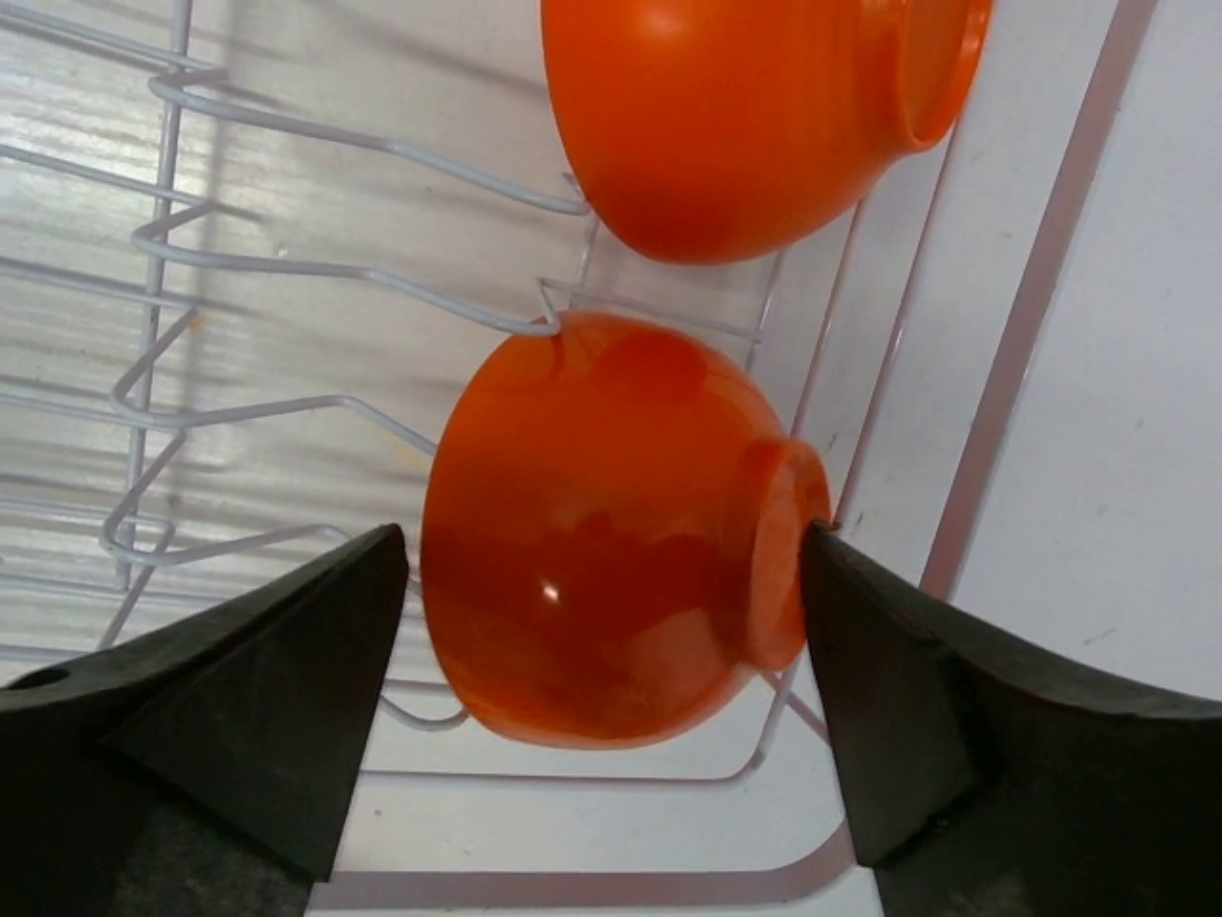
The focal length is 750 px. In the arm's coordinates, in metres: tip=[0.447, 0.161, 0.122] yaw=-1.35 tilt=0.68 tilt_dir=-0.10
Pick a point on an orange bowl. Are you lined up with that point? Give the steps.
Orange bowl: pixel (621, 501)
Spot straight below the gripper: (599, 547)
Offset right in the picture ≈ 0.003 m
Offset up in the picture ≈ 0.011 m
Picture right, in the arm's axes = (cos(yaw), sin(yaw)) = (cos(-1.35), sin(-1.35)) = (0.219, -0.976)
Picture up, in the arm's axes = (-sin(yaw), cos(yaw)) = (0.976, 0.219)
Move = offset right × picture right + offset up × picture up = 0.003 × (0.219, -0.976) + 0.011 × (0.976, 0.219) = (0.011, -0.001) m
Goal = tip + move = (0.447, 0.161) + (0.011, -0.001) = (0.458, 0.160) m
Length of the move = √(0.011² + (-0.001)²) = 0.011 m
Lined up (within 0.02 m)? 0.011 < 0.02, so yes
